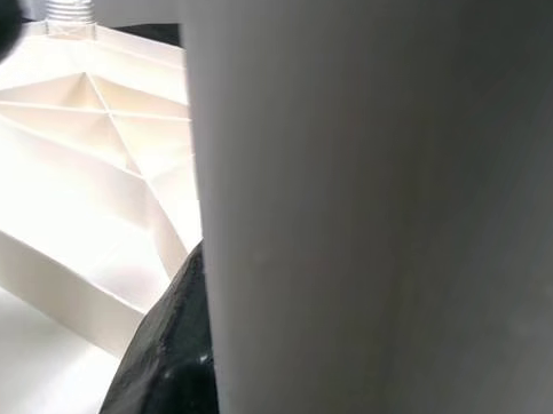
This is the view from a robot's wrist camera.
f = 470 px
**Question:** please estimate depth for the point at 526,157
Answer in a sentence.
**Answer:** That's 1.9 inches.

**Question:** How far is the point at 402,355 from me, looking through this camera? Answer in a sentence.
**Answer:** It's roughly 2.4 inches from the lens.

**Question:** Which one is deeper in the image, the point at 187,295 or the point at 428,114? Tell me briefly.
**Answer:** Looks like the point at 187,295.

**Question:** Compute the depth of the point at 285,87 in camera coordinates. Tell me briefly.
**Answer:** Around 2.1 inches.

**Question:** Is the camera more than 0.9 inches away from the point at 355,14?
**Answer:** Yes.

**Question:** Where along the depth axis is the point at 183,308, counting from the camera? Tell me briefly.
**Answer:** Somewhere near 2.7 inches.

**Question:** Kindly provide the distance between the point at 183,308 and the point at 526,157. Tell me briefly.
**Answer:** Just about 1.9 inches.

